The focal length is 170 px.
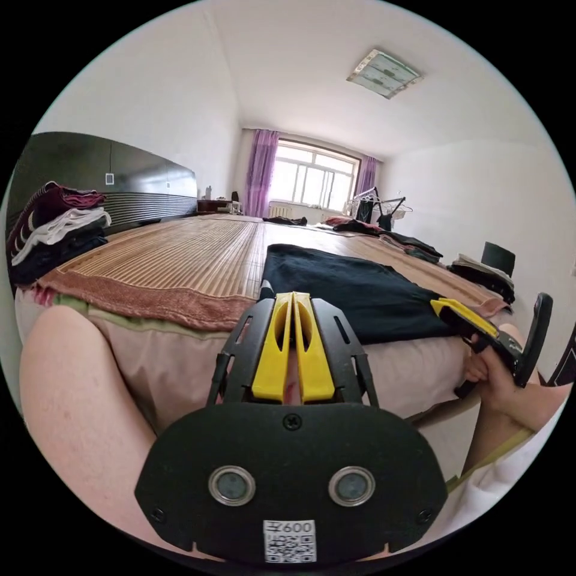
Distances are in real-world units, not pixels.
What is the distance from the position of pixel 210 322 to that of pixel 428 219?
4127mm

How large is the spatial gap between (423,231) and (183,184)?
432.3 centimetres

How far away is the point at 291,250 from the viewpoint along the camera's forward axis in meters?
0.45

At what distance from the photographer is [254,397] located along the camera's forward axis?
0.205 feet

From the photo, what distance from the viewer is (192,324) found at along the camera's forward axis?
0.18 m

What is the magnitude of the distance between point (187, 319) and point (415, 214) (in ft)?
14.39

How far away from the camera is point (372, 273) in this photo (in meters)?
0.41

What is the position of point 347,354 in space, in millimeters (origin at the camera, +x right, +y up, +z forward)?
(28, -30, 77)

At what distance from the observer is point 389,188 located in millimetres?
3562

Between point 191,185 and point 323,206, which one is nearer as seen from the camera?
point 191,185

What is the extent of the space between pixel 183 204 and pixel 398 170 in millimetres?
4796

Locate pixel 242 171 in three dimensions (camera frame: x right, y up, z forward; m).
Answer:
(-1.253, 3.098, 3.519)

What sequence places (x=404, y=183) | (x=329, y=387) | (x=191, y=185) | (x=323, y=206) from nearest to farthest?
(x=329, y=387) < (x=191, y=185) < (x=404, y=183) < (x=323, y=206)

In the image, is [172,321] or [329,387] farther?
[172,321]

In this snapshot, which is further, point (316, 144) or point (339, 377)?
point (316, 144)

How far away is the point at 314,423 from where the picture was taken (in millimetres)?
45

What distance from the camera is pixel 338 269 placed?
1.245ft

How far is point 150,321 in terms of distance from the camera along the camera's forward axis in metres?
0.17

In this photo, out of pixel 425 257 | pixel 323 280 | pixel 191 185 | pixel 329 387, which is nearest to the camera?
pixel 329 387

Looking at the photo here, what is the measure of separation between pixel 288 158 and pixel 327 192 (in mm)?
1450

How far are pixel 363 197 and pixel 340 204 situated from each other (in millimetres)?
1333

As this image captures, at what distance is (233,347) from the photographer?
0.261 ft

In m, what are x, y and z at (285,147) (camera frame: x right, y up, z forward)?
(-0.154, 3.987, 3.608)
